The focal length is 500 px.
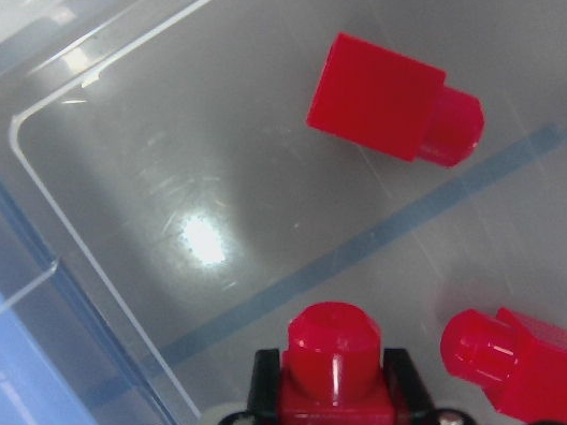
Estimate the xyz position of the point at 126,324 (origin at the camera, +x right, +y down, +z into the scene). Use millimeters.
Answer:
(-67, 48, 215)

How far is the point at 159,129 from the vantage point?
0.645ft

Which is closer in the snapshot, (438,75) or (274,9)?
(438,75)

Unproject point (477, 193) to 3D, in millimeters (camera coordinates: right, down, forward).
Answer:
(78, -8, 199)

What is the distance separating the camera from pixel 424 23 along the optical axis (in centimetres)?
18.5

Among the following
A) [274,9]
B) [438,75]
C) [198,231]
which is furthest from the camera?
[198,231]

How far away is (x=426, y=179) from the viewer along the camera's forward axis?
0.20 metres

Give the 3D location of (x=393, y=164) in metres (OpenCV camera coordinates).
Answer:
(0.044, -0.019, 0.197)

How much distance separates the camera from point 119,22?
187 millimetres

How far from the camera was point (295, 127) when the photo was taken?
0.20 m

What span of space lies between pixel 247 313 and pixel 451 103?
0.12 meters

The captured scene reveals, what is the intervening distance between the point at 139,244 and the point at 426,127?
0.12m

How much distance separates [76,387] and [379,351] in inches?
4.74

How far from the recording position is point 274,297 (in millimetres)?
211

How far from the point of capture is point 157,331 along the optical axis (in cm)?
21.6

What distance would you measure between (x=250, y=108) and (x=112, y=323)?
4.28 inches

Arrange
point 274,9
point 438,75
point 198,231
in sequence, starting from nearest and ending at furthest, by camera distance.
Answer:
1. point 438,75
2. point 274,9
3. point 198,231

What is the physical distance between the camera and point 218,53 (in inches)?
7.45

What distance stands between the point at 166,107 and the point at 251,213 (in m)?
0.05

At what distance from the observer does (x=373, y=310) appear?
21.1 cm

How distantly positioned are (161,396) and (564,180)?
0.630 feet

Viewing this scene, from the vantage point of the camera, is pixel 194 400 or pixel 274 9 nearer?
pixel 274 9

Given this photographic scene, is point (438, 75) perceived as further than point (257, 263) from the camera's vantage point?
No
